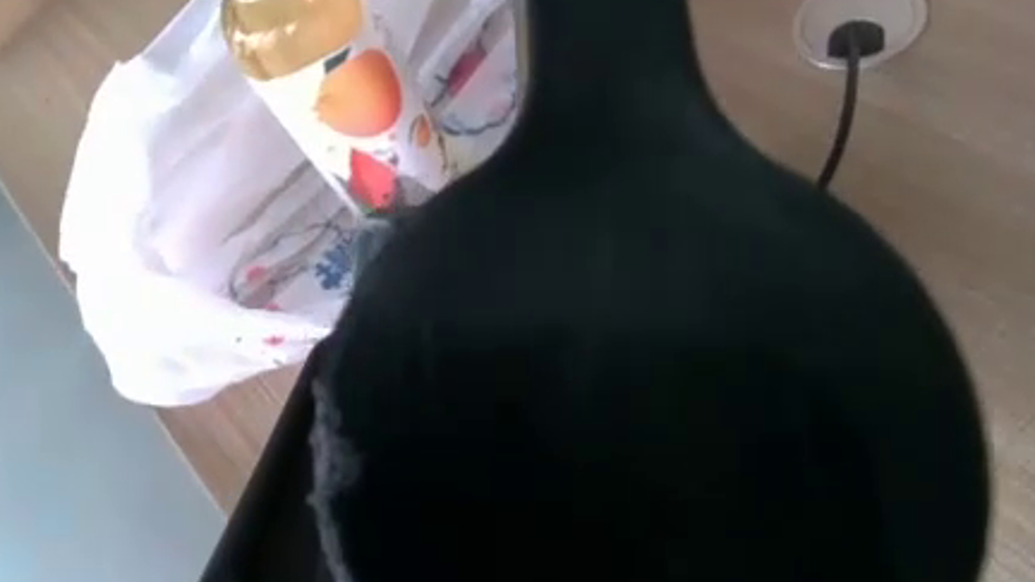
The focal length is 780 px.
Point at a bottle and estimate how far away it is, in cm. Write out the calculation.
Location: (319, 63)
Edges: (268, 107), (387, 44)
Size in the image = sqrt((387 - 268)**2 + (107 - 44)**2) = 135 px
True size ~ 6.0 cm
Distance = focal length * true size / size in the image = 780 * 6.0 / 135 = 34.7 cm
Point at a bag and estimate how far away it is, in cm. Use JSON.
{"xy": [214, 247], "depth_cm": 46.6}
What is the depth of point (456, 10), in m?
0.477
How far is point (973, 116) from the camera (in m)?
0.353
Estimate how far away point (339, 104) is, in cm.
35.2
